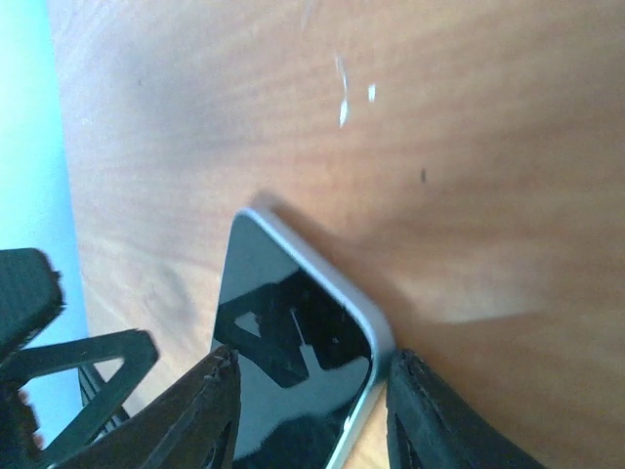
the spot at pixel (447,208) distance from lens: 81 millimeters
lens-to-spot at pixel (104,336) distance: 166 millimeters
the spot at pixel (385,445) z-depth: 103 millimeters
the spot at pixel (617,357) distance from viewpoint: 62 millimeters
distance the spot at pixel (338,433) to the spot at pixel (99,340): 117 millimeters
